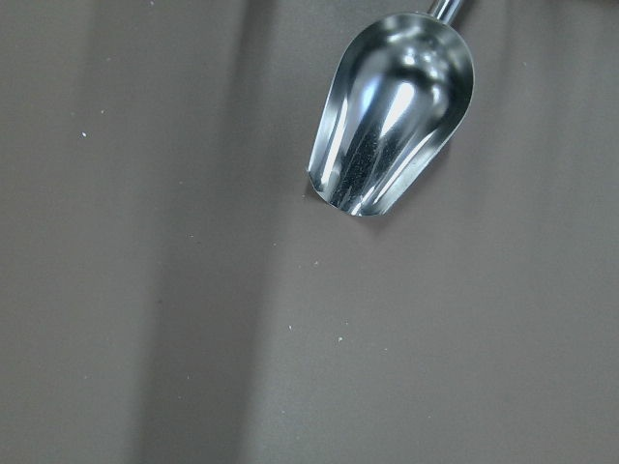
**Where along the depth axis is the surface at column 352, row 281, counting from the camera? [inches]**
About 14.1 inches

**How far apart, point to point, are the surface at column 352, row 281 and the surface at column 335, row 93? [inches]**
About 5.8 inches

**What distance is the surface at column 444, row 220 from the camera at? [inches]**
About 14.1 inches

